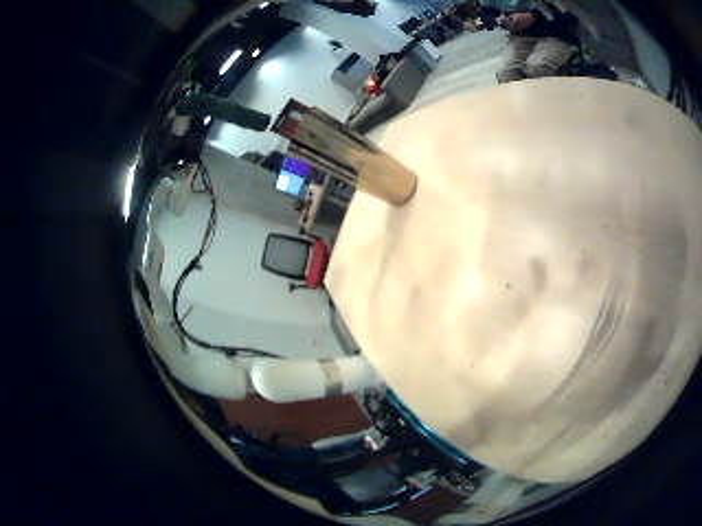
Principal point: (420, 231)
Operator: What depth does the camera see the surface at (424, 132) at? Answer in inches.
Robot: about 17.7 in
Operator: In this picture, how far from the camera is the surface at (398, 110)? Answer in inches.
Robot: about 95.2 in
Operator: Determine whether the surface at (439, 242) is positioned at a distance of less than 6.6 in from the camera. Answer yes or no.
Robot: no
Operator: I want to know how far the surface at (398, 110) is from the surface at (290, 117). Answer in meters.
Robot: about 2.222 m
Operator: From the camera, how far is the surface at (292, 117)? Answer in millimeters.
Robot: about 2292 mm
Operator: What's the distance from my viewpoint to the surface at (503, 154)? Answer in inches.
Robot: about 10.2 in
